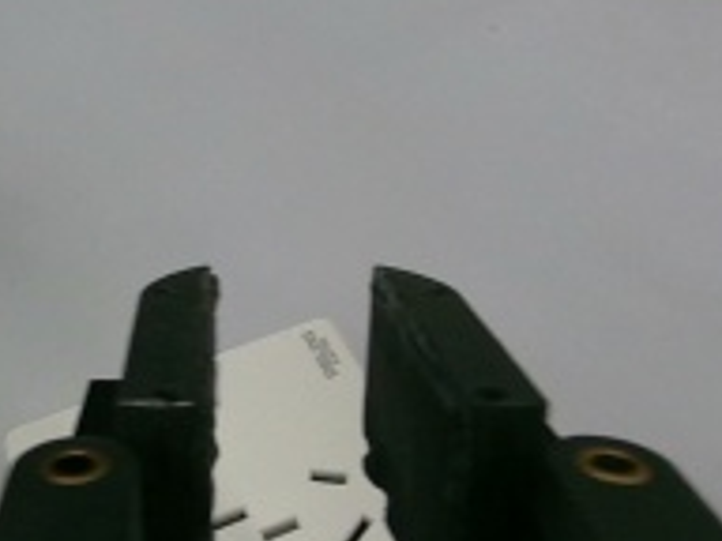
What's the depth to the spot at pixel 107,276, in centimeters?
24.5 cm.
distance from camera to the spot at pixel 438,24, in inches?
13.4 in.
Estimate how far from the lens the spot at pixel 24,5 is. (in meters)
0.353 m.
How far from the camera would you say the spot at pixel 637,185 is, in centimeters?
27.7 cm.
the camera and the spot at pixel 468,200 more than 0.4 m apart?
No.
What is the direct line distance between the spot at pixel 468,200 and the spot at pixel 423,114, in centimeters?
4.7 cm.
